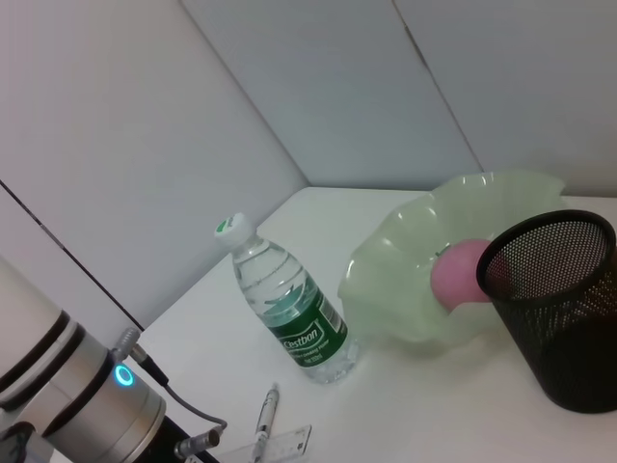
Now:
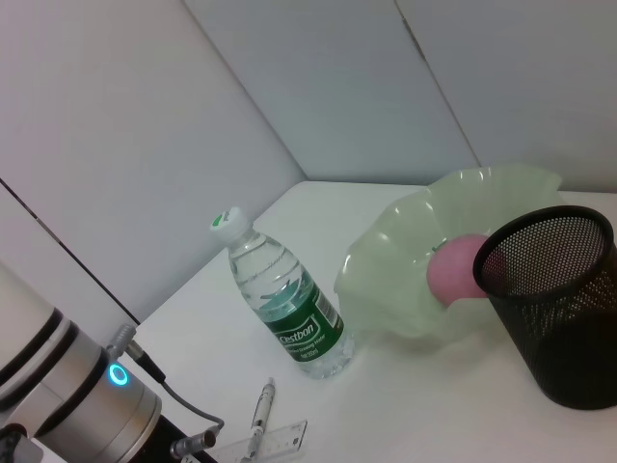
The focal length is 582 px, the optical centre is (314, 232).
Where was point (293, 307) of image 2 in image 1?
[297, 312]
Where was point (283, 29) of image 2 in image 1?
[286, 36]
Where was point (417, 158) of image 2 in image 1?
[420, 164]
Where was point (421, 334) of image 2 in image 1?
[425, 338]
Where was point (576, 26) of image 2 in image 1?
[577, 32]
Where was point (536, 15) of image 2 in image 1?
[537, 22]
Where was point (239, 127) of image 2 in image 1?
[242, 134]
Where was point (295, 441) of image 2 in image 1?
[299, 446]
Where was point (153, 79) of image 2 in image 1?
[157, 86]
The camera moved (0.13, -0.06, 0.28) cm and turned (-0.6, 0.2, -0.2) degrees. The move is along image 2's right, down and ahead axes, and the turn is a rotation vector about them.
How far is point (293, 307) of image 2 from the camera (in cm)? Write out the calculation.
Match in image 1: (297, 312)
Lens distortion: small
Without the rotation = (297, 312) rotated by (0.6, -0.2, 0.2) degrees = (295, 306)
Shift in x = 295 − 293 = 2 px, too small to triangulate
Estimated depth ≈ 50.3 cm
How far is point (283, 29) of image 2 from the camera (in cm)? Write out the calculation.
Match in image 1: (286, 36)
Lens distortion: small
Without the rotation = (286, 36) rotated by (0.6, -0.2, 0.2) degrees = (285, 29)
Shift in x = 285 − 283 = 2 px, too small to triangulate
Estimated depth ≈ 74.4 cm
